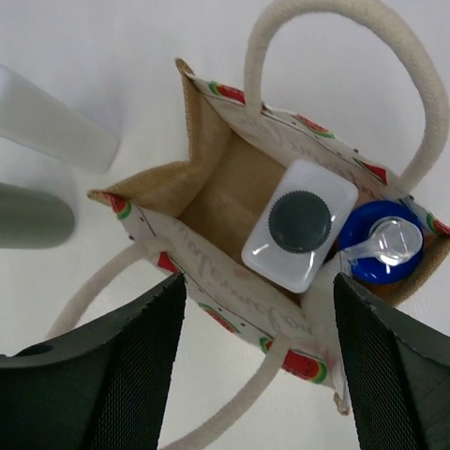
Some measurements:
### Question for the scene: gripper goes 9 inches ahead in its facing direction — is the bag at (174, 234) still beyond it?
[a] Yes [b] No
b

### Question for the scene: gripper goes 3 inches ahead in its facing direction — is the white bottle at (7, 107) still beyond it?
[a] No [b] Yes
b

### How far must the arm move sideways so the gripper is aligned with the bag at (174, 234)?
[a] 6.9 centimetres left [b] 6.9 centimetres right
a

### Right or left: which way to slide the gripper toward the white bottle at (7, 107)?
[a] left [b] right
a

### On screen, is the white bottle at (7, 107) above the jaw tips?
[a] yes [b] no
a

